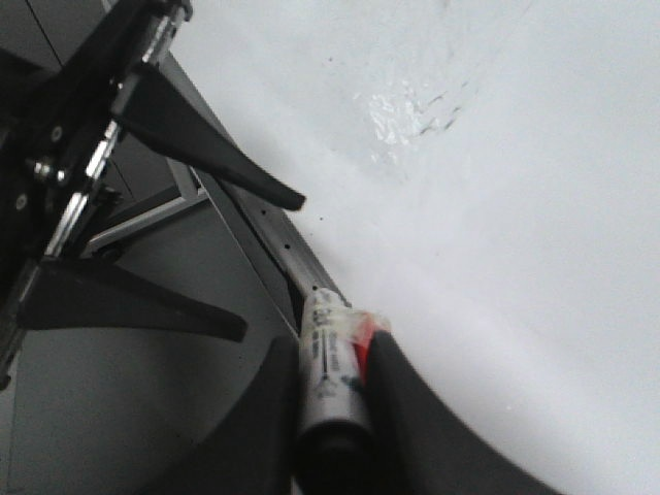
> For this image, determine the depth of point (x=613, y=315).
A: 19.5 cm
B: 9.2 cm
A: 19.5 cm
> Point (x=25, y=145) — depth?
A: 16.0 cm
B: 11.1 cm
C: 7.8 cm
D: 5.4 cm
A: 16.0 cm
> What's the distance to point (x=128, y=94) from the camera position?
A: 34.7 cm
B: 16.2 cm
B: 16.2 cm
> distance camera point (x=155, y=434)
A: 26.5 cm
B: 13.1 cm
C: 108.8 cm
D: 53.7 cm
C: 108.8 cm
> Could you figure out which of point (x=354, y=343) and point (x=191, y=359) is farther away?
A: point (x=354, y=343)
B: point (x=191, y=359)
B: point (x=191, y=359)
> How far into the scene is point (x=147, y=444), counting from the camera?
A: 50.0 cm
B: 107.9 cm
B: 107.9 cm
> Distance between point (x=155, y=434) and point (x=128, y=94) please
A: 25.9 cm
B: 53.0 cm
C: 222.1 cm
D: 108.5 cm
D: 108.5 cm
